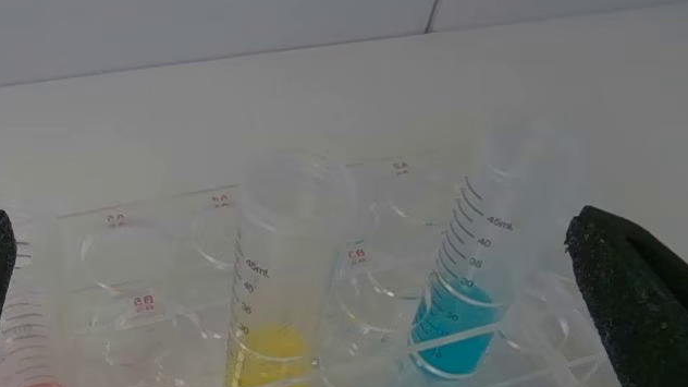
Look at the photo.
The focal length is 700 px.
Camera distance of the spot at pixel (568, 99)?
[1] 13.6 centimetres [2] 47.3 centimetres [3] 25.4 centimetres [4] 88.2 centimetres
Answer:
2
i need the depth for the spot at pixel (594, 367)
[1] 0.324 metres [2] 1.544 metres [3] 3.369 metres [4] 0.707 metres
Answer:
1
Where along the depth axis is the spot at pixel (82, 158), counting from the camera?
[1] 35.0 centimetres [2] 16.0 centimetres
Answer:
1
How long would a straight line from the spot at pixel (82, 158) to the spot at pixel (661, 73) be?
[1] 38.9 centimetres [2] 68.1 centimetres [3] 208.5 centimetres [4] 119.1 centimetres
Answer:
1
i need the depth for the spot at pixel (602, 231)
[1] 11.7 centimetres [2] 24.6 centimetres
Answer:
1
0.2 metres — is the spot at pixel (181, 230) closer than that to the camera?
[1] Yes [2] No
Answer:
2
